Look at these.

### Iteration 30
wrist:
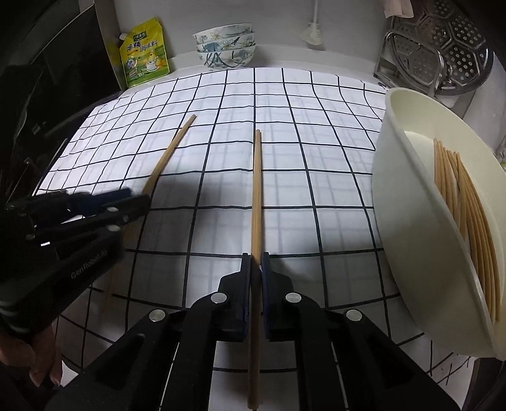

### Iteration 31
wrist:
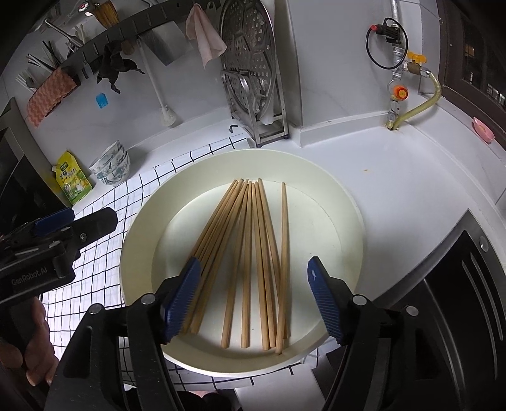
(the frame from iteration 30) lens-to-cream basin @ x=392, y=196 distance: 10cm
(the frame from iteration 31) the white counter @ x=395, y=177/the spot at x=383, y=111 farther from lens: The spot at x=383, y=111
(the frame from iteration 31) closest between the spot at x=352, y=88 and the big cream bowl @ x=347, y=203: The big cream bowl @ x=347, y=203
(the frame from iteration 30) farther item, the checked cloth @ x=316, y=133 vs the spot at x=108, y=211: The checked cloth @ x=316, y=133
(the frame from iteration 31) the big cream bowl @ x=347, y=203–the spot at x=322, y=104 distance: 27cm
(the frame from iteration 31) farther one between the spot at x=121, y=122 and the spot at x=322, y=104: The spot at x=121, y=122
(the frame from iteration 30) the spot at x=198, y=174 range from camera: 17cm
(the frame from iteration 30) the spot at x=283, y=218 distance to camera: 15cm
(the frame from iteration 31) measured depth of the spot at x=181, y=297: 8cm
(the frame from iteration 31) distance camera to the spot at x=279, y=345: 16cm
